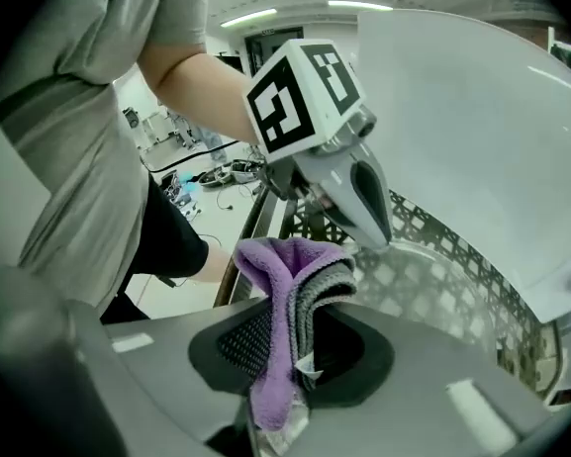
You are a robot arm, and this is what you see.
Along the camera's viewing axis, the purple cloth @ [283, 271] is 9.8 centimeters out.
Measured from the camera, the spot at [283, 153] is 10.4 centimeters away.
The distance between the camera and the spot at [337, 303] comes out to 8.2 centimeters.
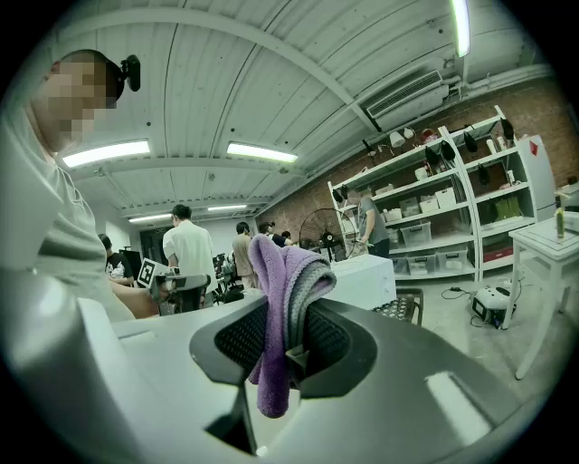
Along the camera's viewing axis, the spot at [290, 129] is 189.4 centimeters out.
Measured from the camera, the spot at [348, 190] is 202.6 centimeters away.
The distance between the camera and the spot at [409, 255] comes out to 152.8 centimeters.
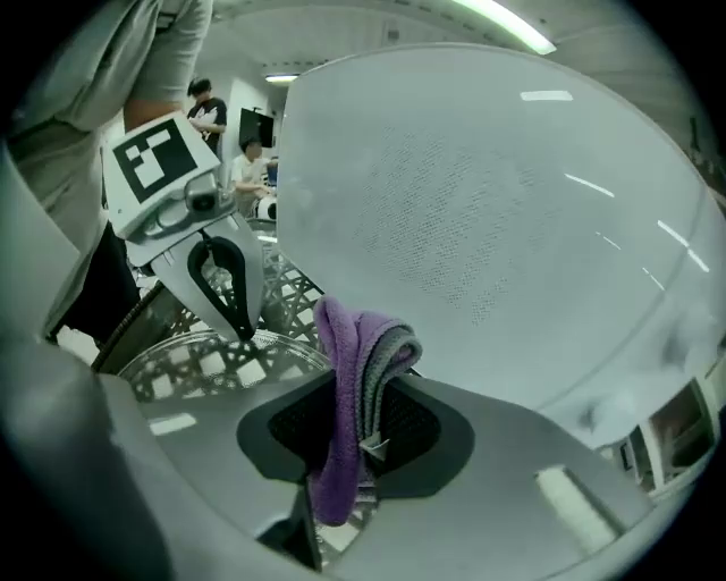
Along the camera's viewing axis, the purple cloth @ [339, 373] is 8.8 centimeters out.
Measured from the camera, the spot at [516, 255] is 7.1 centimeters away.
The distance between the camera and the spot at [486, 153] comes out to 6.4 centimeters.
